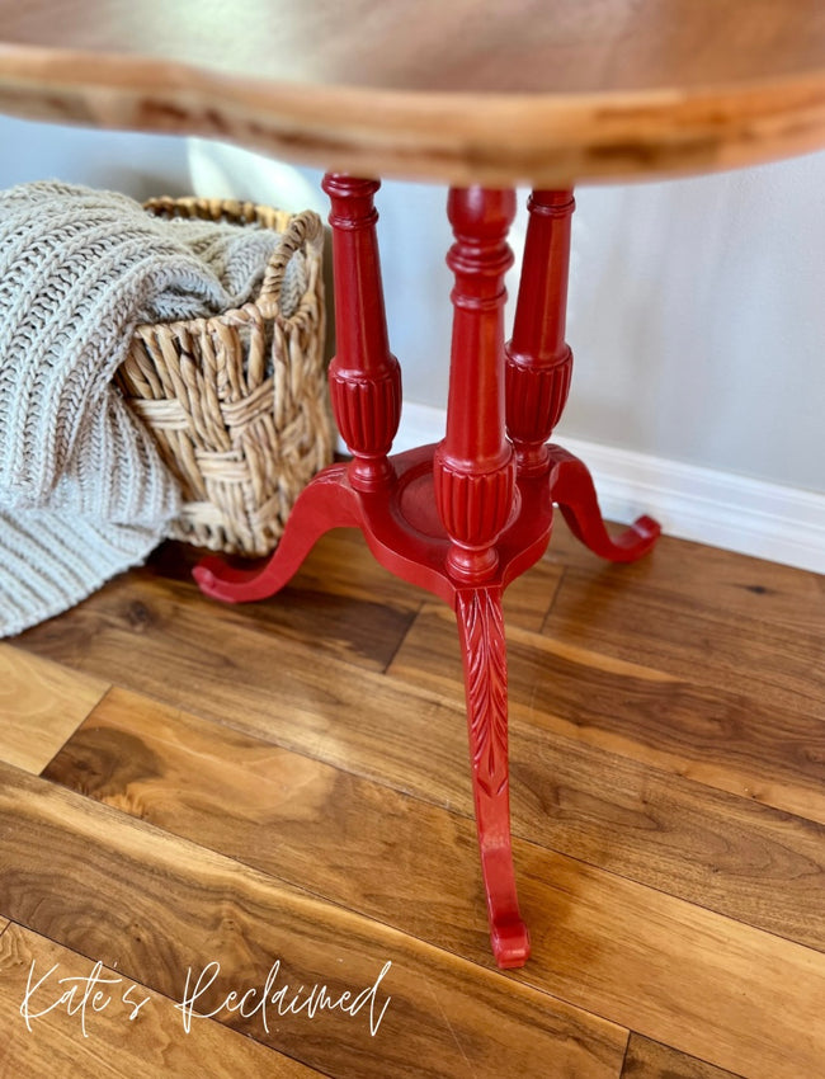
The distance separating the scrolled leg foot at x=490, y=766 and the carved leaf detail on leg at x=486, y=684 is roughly 7 centimetres.
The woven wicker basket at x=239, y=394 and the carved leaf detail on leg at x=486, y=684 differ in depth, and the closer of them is the carved leaf detail on leg.
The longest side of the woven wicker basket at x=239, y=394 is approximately 34 centimetres.
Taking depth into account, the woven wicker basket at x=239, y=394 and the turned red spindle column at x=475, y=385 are 37 centimetres apart.
